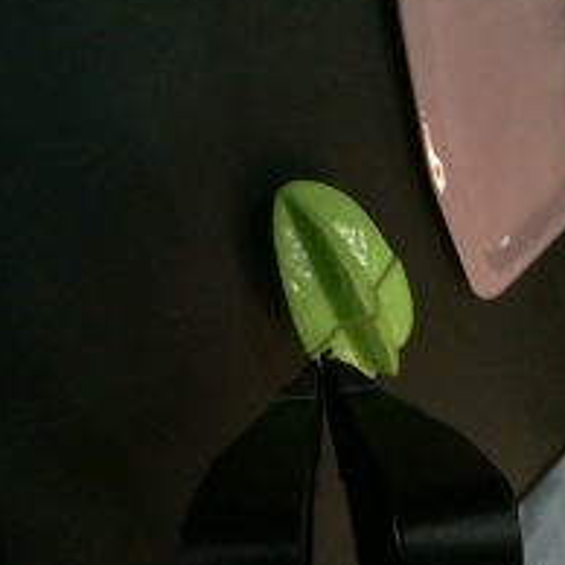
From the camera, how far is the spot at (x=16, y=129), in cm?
15.1

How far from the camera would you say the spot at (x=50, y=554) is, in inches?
7.7

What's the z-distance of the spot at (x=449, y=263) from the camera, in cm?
22.9

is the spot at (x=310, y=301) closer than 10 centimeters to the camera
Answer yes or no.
no

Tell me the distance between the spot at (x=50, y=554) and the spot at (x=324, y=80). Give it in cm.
18.6

